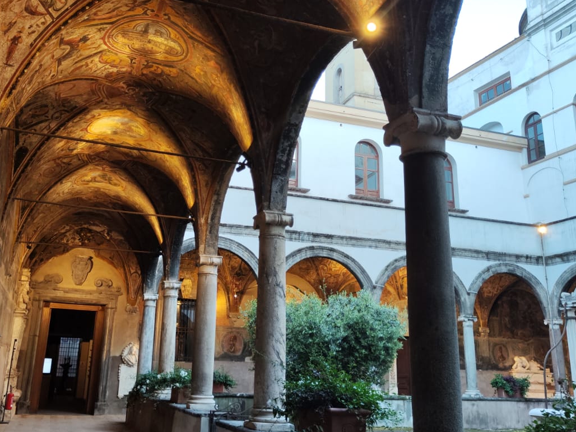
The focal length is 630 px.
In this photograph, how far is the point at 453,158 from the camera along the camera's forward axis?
21.4 meters

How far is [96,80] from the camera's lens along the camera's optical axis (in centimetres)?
854

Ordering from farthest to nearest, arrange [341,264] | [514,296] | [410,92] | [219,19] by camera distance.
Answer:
1. [514,296]
2. [341,264]
3. [219,19]
4. [410,92]

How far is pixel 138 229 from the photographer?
16.4 metres

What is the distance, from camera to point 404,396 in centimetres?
1533

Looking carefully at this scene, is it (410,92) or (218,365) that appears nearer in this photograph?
(410,92)

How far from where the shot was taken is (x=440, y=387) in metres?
3.92

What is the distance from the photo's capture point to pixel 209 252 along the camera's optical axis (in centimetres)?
1006

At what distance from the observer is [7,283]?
12.4 meters

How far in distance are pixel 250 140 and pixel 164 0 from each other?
203cm

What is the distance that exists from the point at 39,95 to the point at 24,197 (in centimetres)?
451

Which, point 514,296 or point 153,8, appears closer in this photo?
point 153,8

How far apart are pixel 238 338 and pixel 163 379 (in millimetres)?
6579

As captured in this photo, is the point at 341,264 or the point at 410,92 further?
the point at 341,264

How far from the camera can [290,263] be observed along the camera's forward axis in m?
16.4

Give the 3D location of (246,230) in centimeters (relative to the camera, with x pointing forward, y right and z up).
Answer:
(1641, -110, -37)

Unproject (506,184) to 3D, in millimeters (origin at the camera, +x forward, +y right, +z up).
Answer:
(22495, 7670, 1131)

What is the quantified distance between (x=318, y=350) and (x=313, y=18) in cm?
917

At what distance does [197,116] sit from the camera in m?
9.50

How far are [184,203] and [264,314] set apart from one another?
6.11 meters

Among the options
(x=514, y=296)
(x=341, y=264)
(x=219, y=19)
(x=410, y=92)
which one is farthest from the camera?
(x=514, y=296)

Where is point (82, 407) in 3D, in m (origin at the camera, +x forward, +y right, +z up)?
(20.06, -6.54, -6.06)

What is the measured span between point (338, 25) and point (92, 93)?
4287mm
